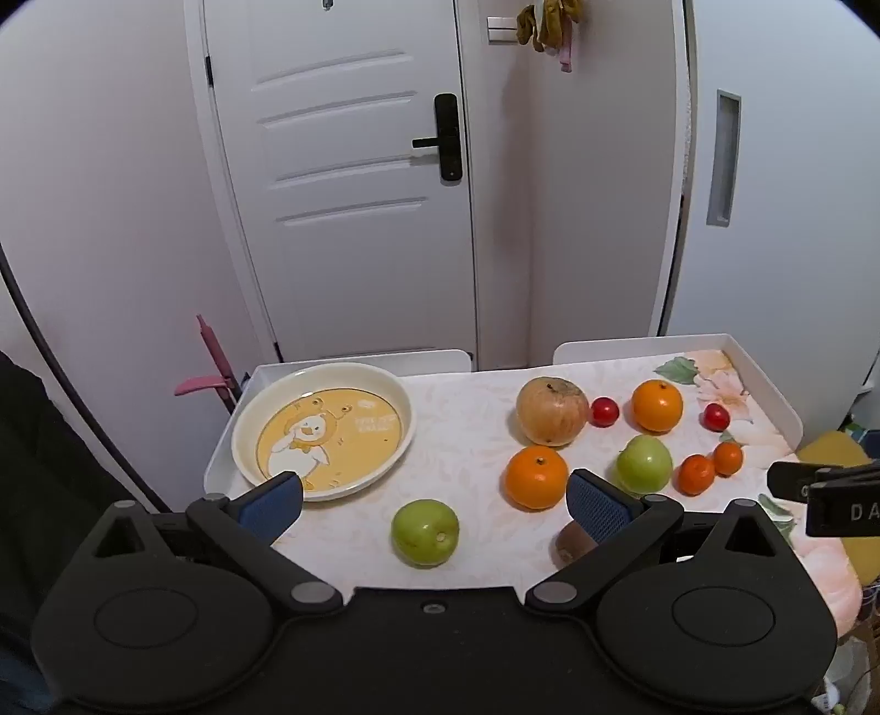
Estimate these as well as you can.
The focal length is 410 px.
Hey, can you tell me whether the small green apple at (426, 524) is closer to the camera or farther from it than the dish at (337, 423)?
Closer.
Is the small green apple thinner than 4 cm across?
No.
